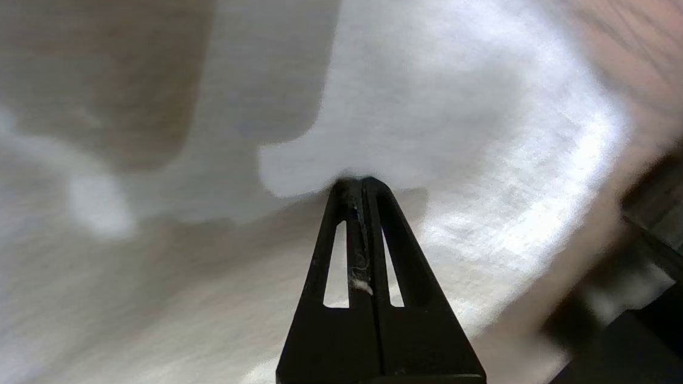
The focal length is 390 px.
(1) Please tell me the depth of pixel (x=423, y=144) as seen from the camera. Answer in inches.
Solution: That's 6 in.
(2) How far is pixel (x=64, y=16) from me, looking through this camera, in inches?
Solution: 3 in or so.
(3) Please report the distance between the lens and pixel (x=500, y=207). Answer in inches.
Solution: Around 8 in.
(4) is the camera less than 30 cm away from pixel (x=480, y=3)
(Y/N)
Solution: Y
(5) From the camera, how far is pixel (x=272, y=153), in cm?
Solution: Roughly 11 cm from the viewpoint.
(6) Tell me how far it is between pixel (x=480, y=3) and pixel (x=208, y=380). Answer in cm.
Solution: The distance is about 17 cm.
